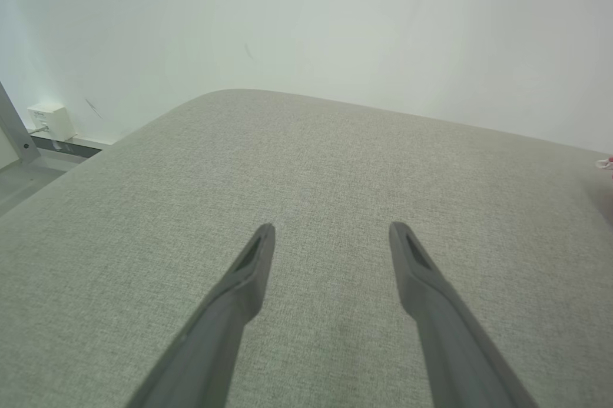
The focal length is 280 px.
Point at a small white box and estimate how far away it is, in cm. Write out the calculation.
Pixel: (47, 113)
Endpoints: (44, 103), (59, 140)
Span in pixels = √((59 − 44)² + (140 − 103)²) = 40 px
Real span ≈ 10.8 cm
Distance = focal length × real span / span in pixels = 280 × 10.8 / 40 = 75.6 cm
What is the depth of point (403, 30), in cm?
52.5
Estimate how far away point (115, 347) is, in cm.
15.5
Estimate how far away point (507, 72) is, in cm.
53.4
